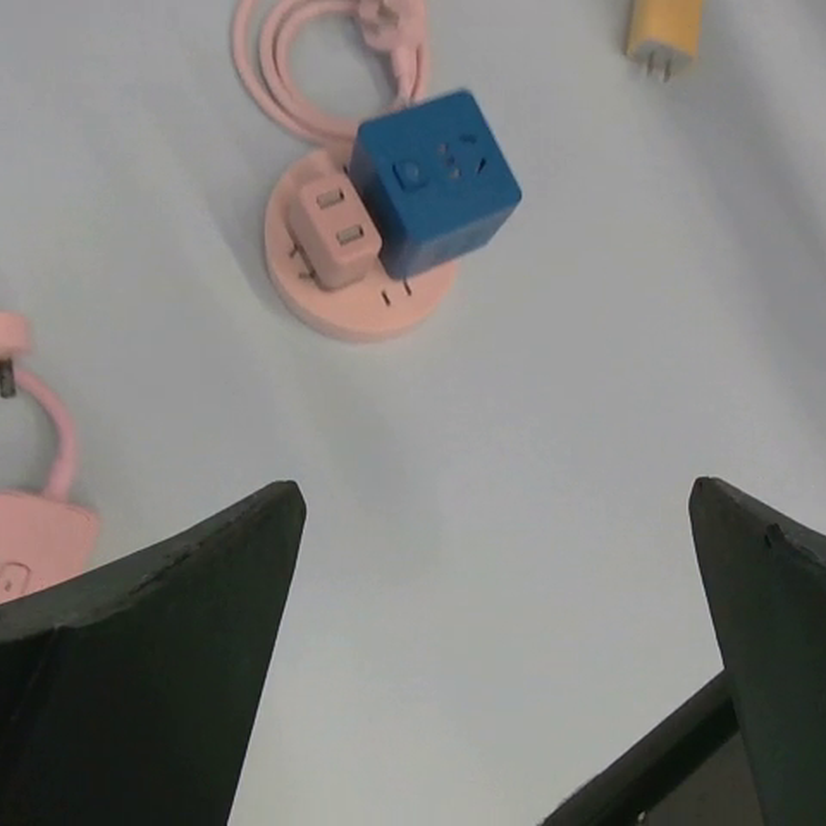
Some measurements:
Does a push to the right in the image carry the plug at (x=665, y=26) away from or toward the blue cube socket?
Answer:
away from
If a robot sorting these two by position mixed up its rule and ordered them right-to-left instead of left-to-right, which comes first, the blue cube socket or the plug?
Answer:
the plug
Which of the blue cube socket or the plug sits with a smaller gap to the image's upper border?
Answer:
the plug
